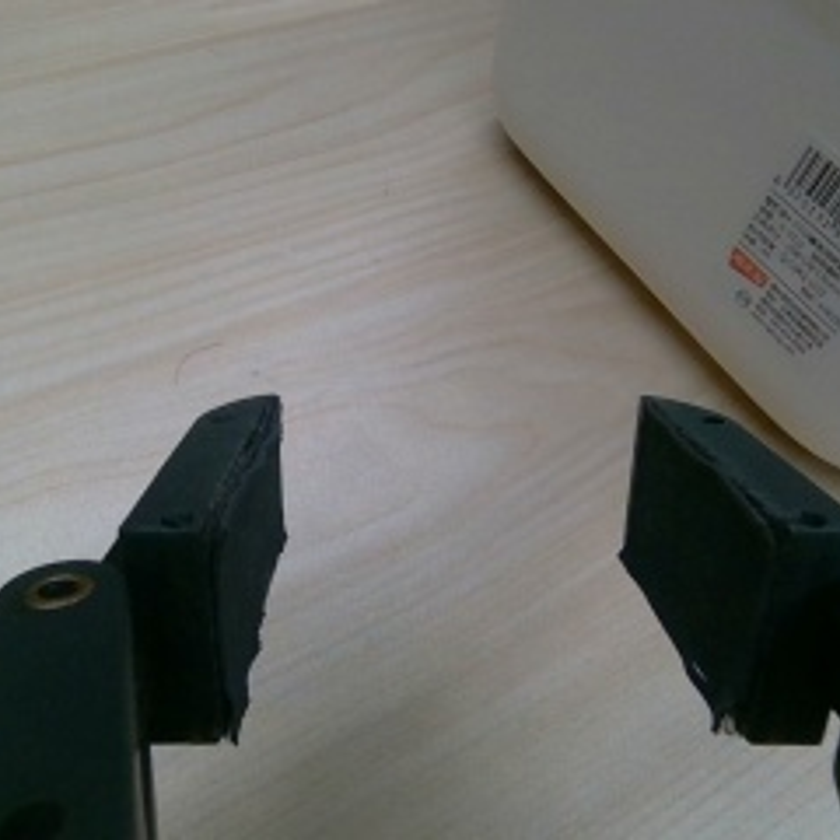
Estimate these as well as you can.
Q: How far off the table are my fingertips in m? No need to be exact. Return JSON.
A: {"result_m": 0.04}
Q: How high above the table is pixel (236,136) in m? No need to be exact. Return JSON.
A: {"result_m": 0.00}
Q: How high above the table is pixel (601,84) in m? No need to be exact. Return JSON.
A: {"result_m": 0.04}
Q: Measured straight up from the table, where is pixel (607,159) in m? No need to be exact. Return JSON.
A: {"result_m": 0.03}
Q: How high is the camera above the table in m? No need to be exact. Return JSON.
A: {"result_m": 0.14}
